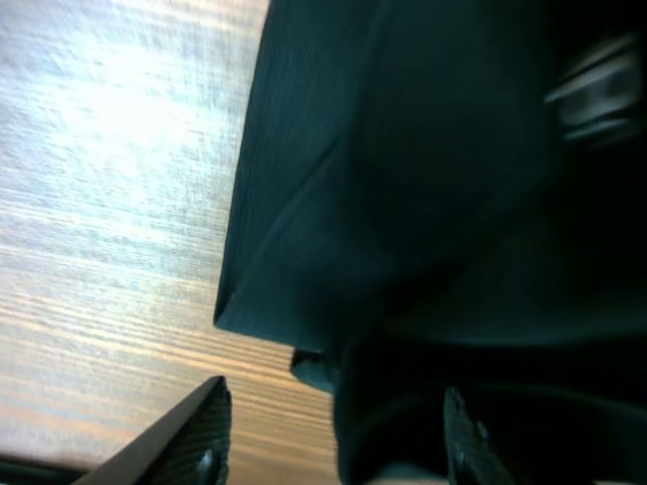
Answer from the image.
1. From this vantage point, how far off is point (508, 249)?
11.4 cm
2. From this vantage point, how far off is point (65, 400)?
24.4 cm
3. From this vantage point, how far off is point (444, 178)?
10.3 cm
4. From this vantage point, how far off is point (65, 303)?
17.3 cm
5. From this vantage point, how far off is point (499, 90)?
8.7 cm
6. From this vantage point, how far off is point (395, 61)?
8.6 cm
